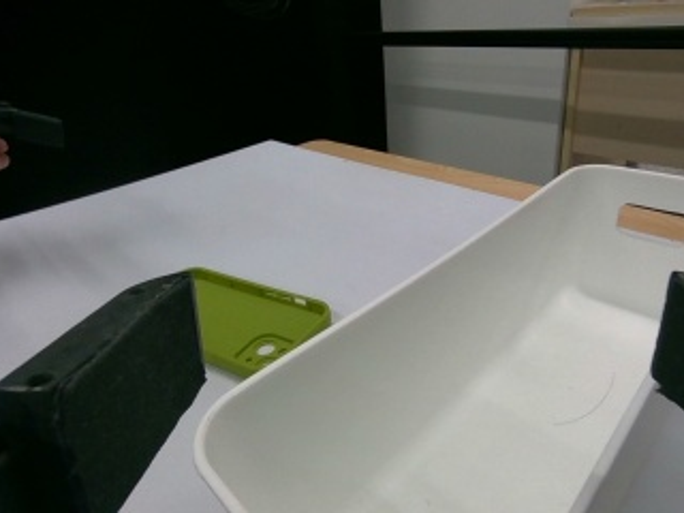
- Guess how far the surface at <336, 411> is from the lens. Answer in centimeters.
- It's 18.2 centimeters away.
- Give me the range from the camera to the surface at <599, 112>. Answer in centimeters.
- Maybe 133.8 centimeters.
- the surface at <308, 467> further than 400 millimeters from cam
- No
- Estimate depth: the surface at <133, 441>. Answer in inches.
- It's 2.8 inches away.
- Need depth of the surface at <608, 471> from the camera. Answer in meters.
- 0.107 meters or so.
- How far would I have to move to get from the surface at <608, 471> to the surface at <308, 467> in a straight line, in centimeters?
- Straight line: 11.0 centimeters.
